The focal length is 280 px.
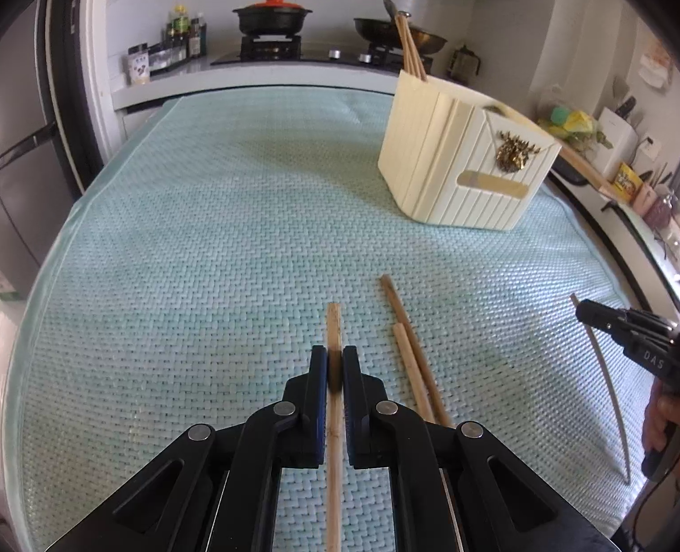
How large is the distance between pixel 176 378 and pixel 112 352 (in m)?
0.06

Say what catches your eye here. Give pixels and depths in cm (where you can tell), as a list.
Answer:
- green woven mat [199, 238]: 20.4 cm
- wooden chopstick [333, 319]: 13.9 cm
- red-lidded pot [269, 15]
- cluttered counter [623, 166]

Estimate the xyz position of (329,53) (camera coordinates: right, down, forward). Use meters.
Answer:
(-0.022, -0.615, 0.576)

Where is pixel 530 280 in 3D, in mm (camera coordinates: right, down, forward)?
(196, 3, 234)

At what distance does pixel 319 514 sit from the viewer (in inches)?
3.96

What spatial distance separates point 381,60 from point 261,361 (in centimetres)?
94.5

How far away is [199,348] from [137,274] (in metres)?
0.09

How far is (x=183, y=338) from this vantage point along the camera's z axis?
0.15m

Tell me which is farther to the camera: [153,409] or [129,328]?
[129,328]

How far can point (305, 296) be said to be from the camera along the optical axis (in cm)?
18.5

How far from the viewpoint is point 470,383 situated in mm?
159

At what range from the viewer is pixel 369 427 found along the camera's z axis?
0.07 meters

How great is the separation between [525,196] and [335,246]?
0.21 m

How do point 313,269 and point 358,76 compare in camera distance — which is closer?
point 313,269

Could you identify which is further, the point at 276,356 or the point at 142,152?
the point at 142,152

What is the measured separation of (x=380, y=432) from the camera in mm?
71

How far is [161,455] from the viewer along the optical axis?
50mm

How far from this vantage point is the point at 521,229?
0.961 ft
